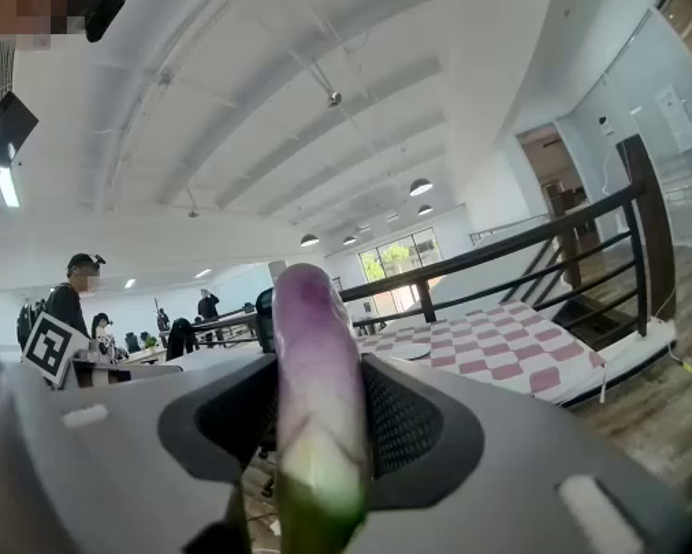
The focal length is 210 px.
The estimated depth of pixel (x=141, y=192) from the camera is 2.69 m.
From where the picture was taken, pixel (x=343, y=256) is about 7.01 m away.
Along the camera's viewing axis, pixel (x=148, y=242) is 3.35 m out.
Between pixel (x=208, y=127) and pixel (x=245, y=159), the one lying at greater depth is pixel (x=245, y=159).
The range from the camera to pixel (x=240, y=174) is 3.77 m.
Pixel (x=240, y=229) sits 5.10 m from the camera.
The segment joining pixel (x=141, y=192) and pixel (x=240, y=174) has a length of 2.09 m.
The straight-line distance between pixel (x=148, y=242) and pixel (x=240, y=229) is 2.35 m.
